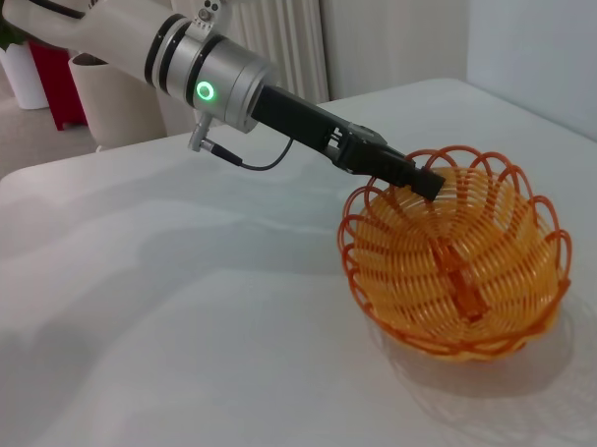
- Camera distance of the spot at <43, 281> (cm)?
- 49.2 cm
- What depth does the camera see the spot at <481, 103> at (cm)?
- 72.3 cm
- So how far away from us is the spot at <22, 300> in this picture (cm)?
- 47.2 cm
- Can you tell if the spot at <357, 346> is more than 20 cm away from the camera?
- yes
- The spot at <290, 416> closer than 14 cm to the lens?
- no
